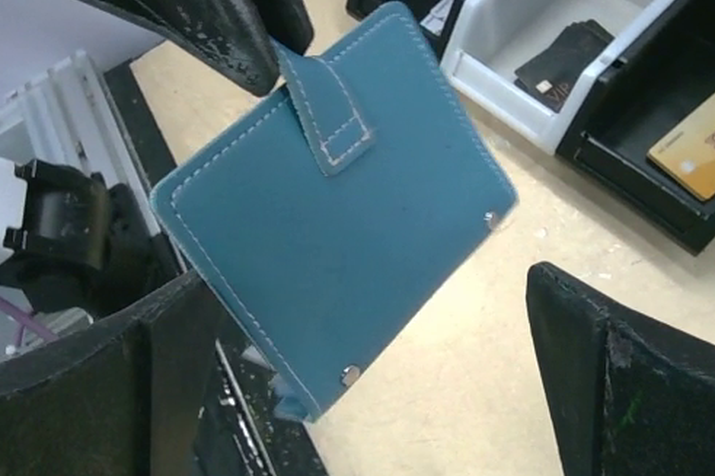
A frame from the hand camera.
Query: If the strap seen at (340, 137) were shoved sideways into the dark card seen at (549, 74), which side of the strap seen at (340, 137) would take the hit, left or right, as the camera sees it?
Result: right
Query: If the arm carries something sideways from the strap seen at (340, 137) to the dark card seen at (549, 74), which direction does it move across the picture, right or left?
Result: right
